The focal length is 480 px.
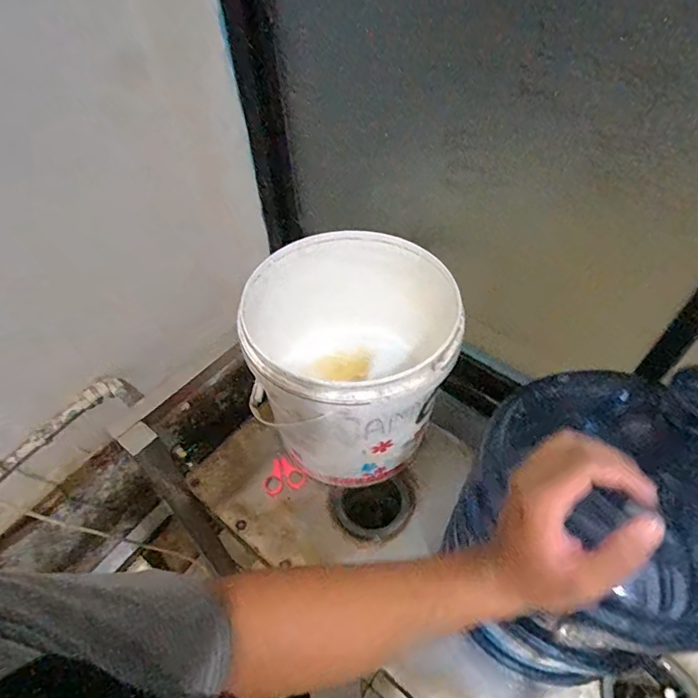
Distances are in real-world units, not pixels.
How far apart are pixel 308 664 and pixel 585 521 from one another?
234 millimetres

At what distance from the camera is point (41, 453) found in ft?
3.227

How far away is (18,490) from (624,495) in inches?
43.00

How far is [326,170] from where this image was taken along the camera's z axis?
0.923 metres

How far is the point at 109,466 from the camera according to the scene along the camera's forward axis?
1119mm

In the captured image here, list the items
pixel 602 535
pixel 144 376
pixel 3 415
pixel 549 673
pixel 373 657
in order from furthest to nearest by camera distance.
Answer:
pixel 144 376, pixel 3 415, pixel 549 673, pixel 373 657, pixel 602 535

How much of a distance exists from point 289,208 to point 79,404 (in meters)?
0.592

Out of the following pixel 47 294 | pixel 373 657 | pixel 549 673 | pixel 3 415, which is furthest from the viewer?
pixel 3 415

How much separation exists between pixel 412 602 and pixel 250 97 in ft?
2.242

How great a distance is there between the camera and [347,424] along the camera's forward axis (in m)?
0.634

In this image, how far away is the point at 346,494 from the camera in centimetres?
80.2

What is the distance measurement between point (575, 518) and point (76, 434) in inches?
40.29

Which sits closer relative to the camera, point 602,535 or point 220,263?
point 602,535

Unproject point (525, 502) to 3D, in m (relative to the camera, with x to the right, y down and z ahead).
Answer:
(0.124, 0.108, 0.339)

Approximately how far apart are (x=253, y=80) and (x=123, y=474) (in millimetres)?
922

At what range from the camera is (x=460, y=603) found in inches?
14.09

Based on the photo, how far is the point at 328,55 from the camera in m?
0.695

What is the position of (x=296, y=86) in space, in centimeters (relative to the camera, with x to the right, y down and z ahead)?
(-8.0, -39.9, 73.4)

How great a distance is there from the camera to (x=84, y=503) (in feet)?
3.630

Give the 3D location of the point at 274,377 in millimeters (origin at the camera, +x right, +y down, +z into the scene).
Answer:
(-94, 36, 608)

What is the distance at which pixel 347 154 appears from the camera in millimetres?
920

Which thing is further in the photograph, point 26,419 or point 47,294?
point 26,419
